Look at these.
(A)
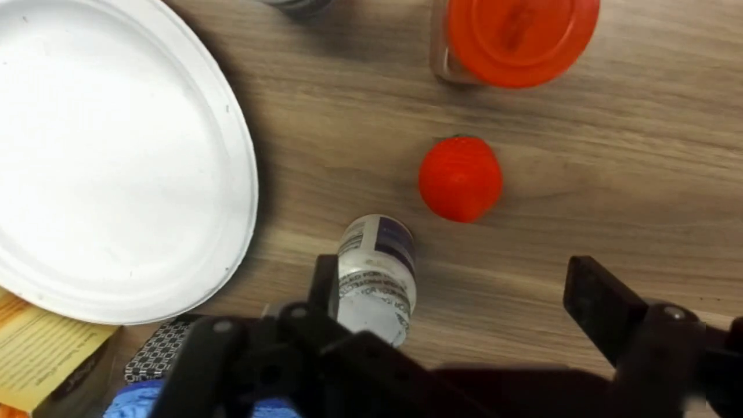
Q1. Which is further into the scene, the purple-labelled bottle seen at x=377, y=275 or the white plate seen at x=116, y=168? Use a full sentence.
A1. Of the purple-labelled bottle seen at x=377, y=275 and the white plate seen at x=116, y=168, the camera is farther from the white plate.

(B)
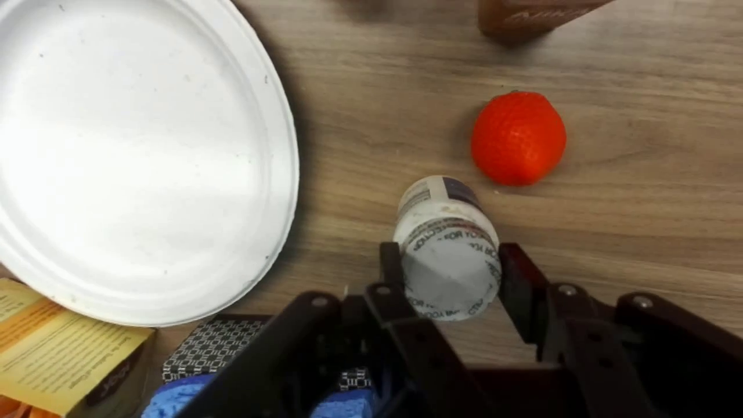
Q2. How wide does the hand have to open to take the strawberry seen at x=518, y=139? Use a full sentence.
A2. Edge to edge, the strawberry seen at x=518, y=139 spans 0.043 metres.

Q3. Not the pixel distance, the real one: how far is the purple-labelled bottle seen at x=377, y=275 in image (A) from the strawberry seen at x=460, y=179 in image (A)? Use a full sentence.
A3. Measured point to point, the purple-labelled bottle seen at x=377, y=275 in image (A) and the strawberry seen at x=460, y=179 in image (A) are 0.061 metres apart.

